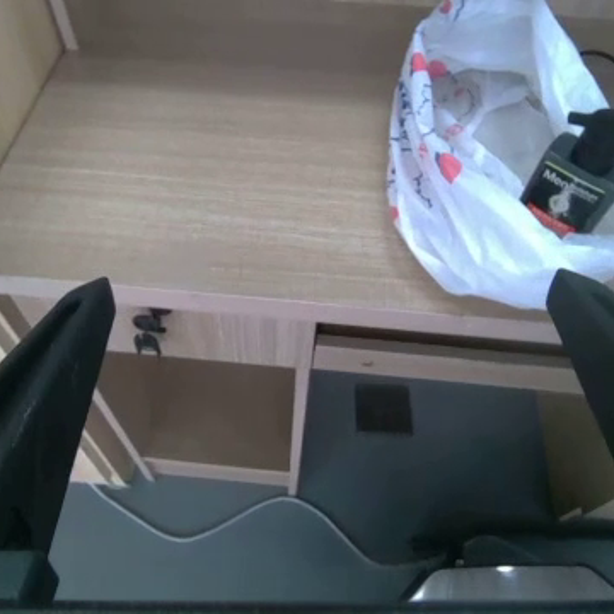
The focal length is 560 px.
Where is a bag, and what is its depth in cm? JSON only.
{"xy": [493, 82], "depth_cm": 59.3}
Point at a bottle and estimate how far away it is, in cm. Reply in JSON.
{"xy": [580, 178], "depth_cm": 41.4}
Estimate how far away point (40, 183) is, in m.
0.52
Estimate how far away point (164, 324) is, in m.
0.52
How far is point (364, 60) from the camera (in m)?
0.64
